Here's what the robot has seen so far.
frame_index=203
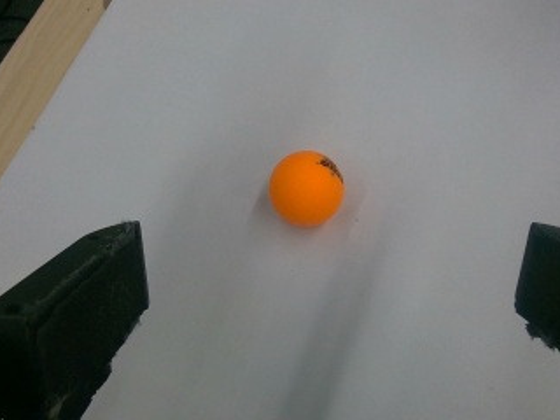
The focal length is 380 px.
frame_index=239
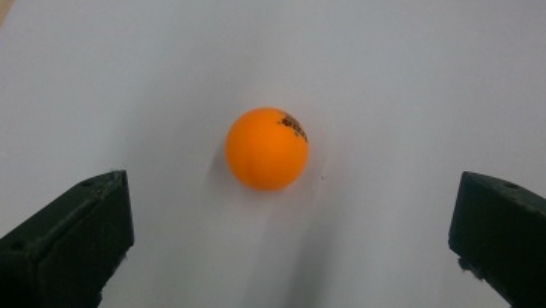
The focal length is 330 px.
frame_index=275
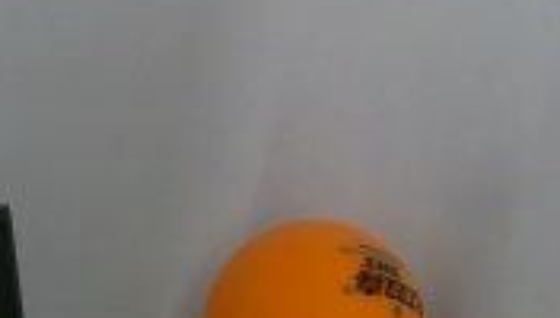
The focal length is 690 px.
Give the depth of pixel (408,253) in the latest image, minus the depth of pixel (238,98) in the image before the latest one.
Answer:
-0.047 m
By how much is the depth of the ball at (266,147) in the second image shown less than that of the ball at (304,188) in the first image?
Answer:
0.046 m
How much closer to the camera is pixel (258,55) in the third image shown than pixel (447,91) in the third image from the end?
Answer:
0.068 m
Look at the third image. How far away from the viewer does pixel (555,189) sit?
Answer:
0.149 m
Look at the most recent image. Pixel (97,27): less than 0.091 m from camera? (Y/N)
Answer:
N
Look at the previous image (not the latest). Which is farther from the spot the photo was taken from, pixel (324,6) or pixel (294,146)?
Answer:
pixel (324,6)
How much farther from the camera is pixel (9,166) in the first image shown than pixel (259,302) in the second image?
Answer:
0.128 m
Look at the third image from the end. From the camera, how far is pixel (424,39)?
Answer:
0.251 m
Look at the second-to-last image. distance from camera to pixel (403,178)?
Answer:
0.173 m
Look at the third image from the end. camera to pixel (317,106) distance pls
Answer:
0.251 m
